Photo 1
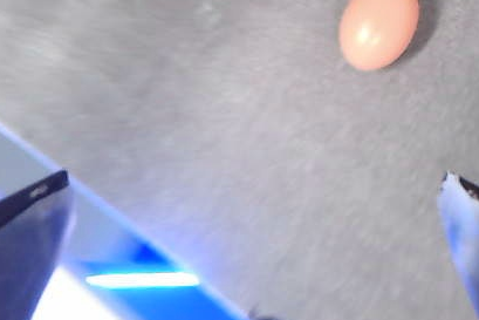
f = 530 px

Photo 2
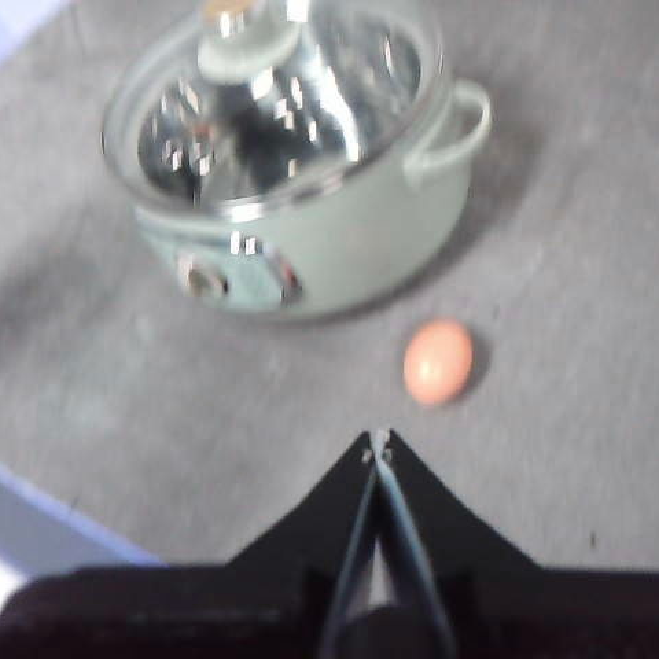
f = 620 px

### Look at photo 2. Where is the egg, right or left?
right

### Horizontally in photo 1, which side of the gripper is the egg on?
right

